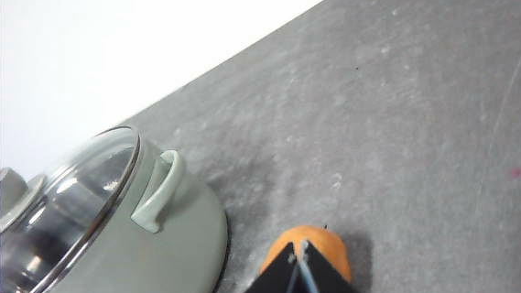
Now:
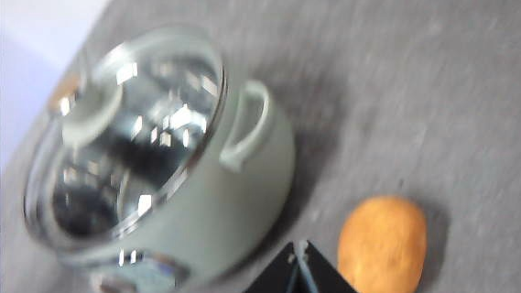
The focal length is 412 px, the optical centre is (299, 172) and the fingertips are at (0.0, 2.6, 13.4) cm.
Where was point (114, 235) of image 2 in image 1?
out of view
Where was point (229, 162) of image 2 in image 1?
[142, 218]
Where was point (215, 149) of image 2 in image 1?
[128, 208]
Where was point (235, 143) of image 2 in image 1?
[149, 201]
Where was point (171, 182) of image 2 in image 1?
[73, 251]
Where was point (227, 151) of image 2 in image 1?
[139, 207]
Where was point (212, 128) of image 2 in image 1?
[123, 188]
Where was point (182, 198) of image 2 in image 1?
[90, 260]
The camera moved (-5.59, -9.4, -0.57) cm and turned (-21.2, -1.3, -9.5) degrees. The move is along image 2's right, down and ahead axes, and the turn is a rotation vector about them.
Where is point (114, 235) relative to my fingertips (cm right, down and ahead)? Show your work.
Same point in image 1: out of view, so can't triangulate
Depth ≈ 31.0 cm
Right of the camera = (x − centre x) × depth ÷ focal length = (114 − 299) × 31.0 ÷ 412 = -13.9 cm
Down from the camera = (y − centre y) × depth ÷ focal length = (235 − 172) × 31.0 ÷ 412 = 4.7 cm
From the fingertips = (right, down, depth) − fingertips = (-13.9, 4.7, 31.0) − (0.0, 2.6, 13.4) = (-13.9, 2.1, 17.6) cm
Between the fingers? no
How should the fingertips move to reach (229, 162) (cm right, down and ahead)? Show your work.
Same point in image 1: (142, 218)
Lens distortion: small
Corrected for the turn = (142, 218) rotated by (21.2, 1.3, 9.5) degrees = (154, 37)
Parallax in y = 37 − 162 = -125 px
Pixels from centre = 37 − 172 = -135 px
Depth = (focal length × move down − pixels from centre × move ahead) ÷ parallax = (412 × (-9.4) − (-135) × (-0.57)) ÷ (-125) = (-3872.8 − 76.95) ÷ (-125) = -3949.75 ÷ (-125) = 31.6 cm
Right of the camera = (x − centre x) × depth ÷ focal length = (229 − 299) × 31.6 ÷ 412 = -5.4 cm
Down from the camera = (y − centre y) × depth ÷ focal length = (162 − 172) × 31.6 ÷ 412 = -0.8 cm
From the fingertips = (right, down, depth) − fingertips = (-5.4, -0.8, 31.6) − (0.0, 2.6, 13.4) = (-5.4, -3.4, 18.2) cm
Between the fingers? no
